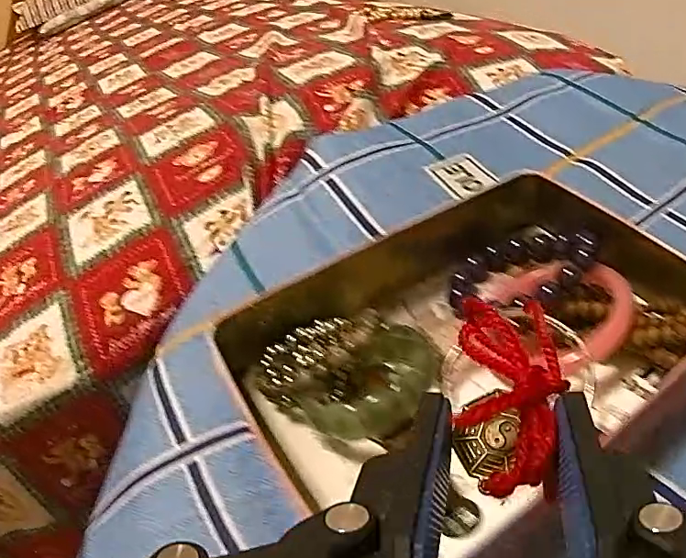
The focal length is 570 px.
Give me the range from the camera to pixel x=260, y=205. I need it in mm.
430 mm.
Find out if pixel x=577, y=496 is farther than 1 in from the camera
Yes.
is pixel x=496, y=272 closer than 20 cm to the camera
No.
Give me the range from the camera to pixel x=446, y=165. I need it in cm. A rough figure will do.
38 cm.
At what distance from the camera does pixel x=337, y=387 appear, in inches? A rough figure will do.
9 in.
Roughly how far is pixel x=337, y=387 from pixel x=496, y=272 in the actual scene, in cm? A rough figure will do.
12 cm.
